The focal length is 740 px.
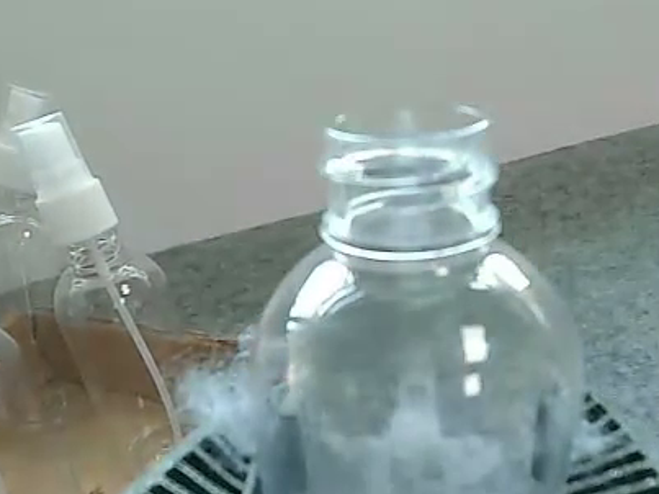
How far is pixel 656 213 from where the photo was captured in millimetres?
417

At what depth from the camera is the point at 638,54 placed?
0.498m

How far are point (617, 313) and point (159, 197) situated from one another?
10.62 inches

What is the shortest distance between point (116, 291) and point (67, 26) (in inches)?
8.06

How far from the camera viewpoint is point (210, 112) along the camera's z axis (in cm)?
44.0

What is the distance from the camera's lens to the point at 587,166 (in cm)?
48.1

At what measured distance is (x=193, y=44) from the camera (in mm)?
422

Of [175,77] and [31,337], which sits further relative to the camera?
[175,77]

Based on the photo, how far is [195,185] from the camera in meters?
0.456

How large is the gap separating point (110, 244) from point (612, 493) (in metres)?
0.200

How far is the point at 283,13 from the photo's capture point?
42.7cm

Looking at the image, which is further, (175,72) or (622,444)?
(175,72)

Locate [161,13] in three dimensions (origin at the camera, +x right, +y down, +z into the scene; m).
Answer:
(-0.091, -0.126, 0.410)

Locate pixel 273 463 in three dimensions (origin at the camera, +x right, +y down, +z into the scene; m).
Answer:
(-0.009, 0.034, 0.116)

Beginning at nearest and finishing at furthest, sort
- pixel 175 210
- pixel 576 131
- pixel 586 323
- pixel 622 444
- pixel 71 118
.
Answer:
pixel 622 444 < pixel 586 323 < pixel 71 118 < pixel 175 210 < pixel 576 131

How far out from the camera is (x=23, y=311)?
35.0 cm

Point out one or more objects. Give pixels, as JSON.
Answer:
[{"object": "bottle", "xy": [411, 385]}]

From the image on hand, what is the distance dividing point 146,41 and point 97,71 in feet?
0.103
